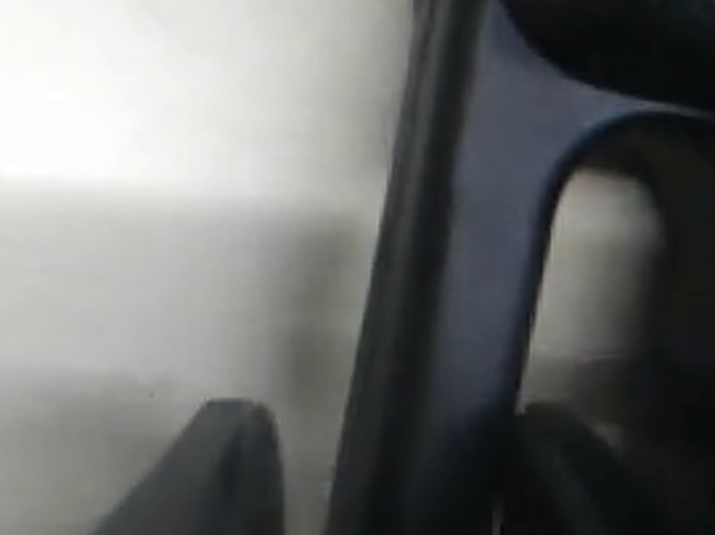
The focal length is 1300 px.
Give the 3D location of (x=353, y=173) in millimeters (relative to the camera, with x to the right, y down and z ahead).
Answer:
(0, -12, 165)

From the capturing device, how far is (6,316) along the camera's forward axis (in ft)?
0.513

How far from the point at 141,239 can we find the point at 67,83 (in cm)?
2.1

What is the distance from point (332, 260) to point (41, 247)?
0.116ft

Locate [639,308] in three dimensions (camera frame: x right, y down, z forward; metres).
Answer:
(0.037, 0.005, 0.168)

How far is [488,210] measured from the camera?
12.3cm

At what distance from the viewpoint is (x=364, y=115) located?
0.542 ft

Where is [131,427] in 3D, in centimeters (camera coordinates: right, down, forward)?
(-2.7, 1.9, 15.9)

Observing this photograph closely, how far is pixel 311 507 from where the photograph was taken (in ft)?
0.534

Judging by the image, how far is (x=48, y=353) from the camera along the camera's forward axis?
0.515 ft

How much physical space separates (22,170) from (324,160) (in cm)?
3.7

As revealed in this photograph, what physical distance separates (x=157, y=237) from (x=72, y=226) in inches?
0.40

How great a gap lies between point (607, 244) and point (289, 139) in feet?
0.141

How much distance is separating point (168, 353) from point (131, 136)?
2.7cm

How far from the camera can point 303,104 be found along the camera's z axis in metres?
0.164

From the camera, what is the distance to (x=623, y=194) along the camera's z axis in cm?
16.8

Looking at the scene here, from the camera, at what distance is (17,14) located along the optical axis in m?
0.157

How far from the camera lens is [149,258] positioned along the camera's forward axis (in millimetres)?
160
